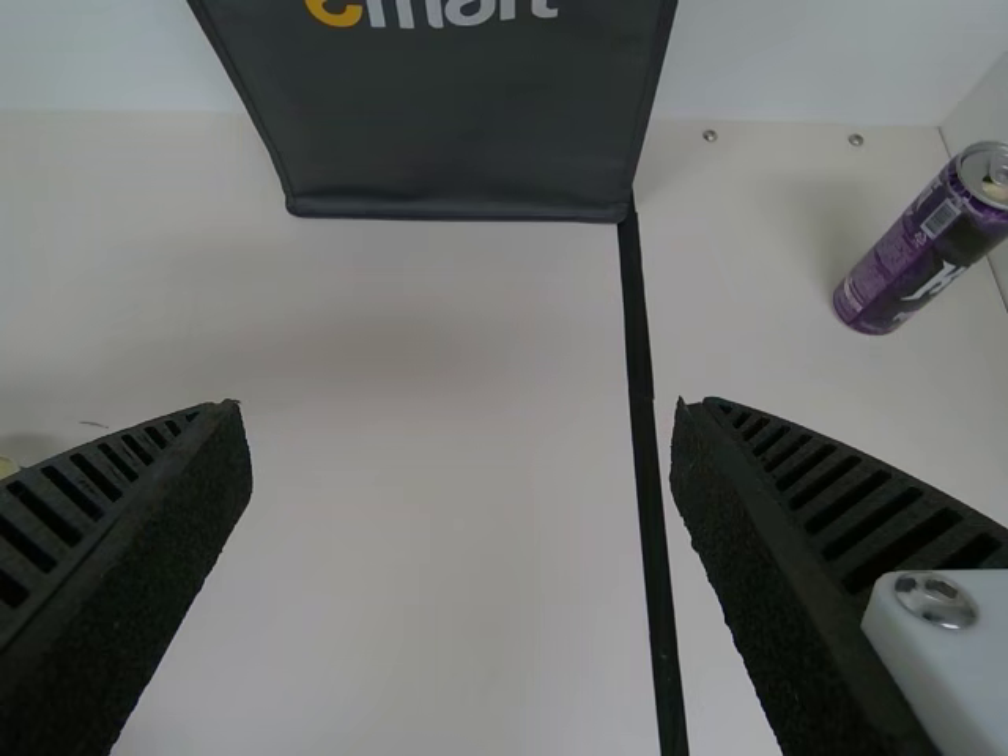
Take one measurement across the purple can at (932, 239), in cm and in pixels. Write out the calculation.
True size ≈ 5.5 cm
Edges: (903, 213), (966, 270)
Apparent size = √((966 − 903)² + (270 − 213)²) = 85 px
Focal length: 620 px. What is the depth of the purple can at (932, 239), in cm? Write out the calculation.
Depth = focal length × true size ÷ apparent size = 620 × 5.5 ÷ 85 = 40.1 cm
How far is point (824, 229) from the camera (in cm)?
54.1
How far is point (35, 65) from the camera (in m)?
0.546
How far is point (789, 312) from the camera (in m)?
0.504
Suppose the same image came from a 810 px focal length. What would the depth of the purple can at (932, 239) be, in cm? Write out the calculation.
Depth = focal length × true size ÷ apparent size = 810 × 5.5 ÷ 85 = 52.4 cm
